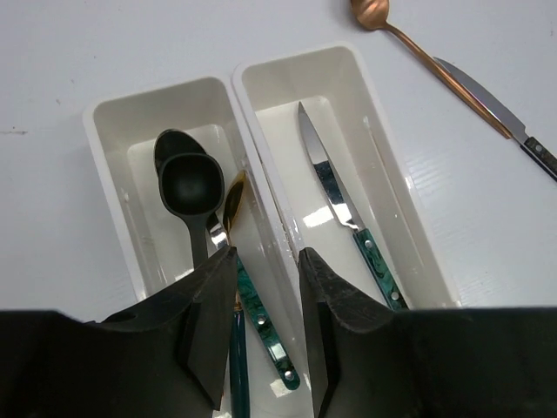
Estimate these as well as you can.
Q1. Quick one: fingertip distance to the silver knife @ (335,196)? Reply in plain English.
A1. The Euclidean distance from the gripper fingertips to the silver knife @ (335,196) is 0.144 metres.

Q2. Quick one: fingertip distance to the gold spoon @ (233,196)? Reply in plain English.
A2. The Euclidean distance from the gripper fingertips to the gold spoon @ (233,196) is 0.108 metres.

